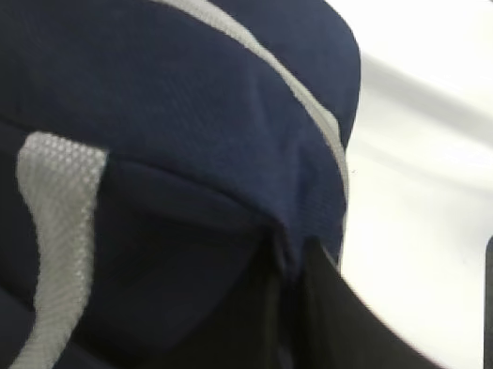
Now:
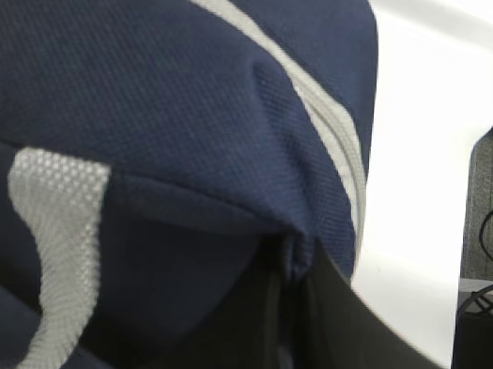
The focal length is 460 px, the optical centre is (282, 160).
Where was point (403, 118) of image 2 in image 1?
[416, 211]
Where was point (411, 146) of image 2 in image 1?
[426, 240]
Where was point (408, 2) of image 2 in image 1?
[415, 99]
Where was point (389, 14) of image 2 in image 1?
[397, 110]
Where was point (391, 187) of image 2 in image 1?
[408, 282]
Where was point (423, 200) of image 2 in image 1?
[441, 297]
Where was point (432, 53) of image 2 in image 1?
[440, 147]
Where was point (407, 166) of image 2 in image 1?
[422, 260]
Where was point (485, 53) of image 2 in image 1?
[492, 148]
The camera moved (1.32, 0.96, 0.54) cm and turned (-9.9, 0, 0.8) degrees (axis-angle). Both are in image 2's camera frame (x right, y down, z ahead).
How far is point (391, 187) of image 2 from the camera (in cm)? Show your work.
Same point in image 1: (408, 282)
Lens distortion: small
Without the rotation = (408, 282) rotated by (9.9, 0, -0.8) degrees = (405, 198)
Shift in x = 405 - 391 = 14 px
Pixels from centre = 405 - 282 = 123 px
Depth = (focal length × move right - pixels from centre × move ahead) / shift = (460 × 1.32 - 123 × 0.54) / 14 = (607.2 - 66.42) / 14 = 540.78 / 14 = 38.6 cm
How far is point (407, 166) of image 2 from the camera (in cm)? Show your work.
Same point in image 1: (422, 260)
Lens distortion: small
Without the rotation = (422, 260) rotated by (9.9, 0, -0.8) degrees = (420, 177)
Shift in x = 420 - 407 = 13 px
Pixels from centre = 420 - 282 = 138 px
Depth = (focal length × move right - pixels from centre × move ahead) / shift = (460 × 1.32 - 138 × 0.54) / 13 = (607.2 - 74.52) / 13 = 532.68 / 13 = 41.0 cm
